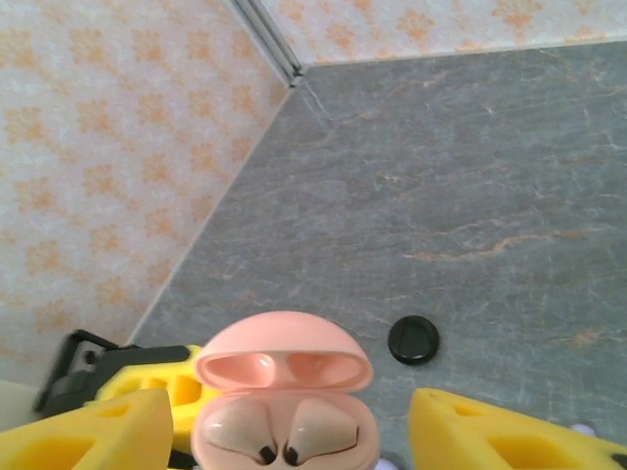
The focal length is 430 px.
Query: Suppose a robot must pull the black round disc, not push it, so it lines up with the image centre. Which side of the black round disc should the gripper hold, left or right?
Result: left
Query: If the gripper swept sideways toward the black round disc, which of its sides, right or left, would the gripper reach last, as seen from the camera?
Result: right
